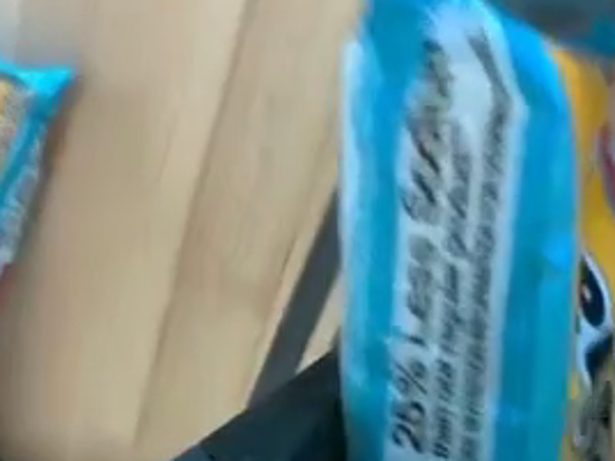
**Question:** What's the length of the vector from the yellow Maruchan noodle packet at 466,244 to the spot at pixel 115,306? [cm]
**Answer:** 17.0

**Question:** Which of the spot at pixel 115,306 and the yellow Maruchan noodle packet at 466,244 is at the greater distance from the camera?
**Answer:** spot at pixel 115,306

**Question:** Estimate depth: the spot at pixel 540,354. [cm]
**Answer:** 7.5

